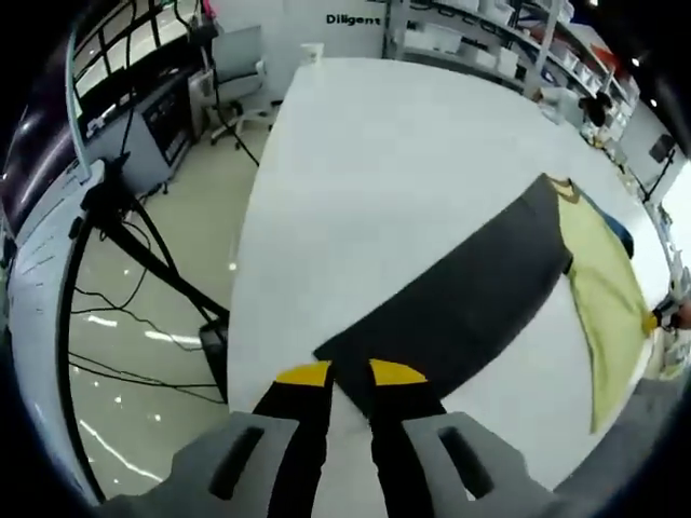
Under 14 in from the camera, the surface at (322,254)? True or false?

true

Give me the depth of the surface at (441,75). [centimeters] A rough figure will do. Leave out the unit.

58

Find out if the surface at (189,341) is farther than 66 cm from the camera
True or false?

true

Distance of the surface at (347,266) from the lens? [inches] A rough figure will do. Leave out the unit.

8

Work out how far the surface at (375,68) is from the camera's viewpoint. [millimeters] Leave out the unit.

540

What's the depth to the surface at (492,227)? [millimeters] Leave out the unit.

228

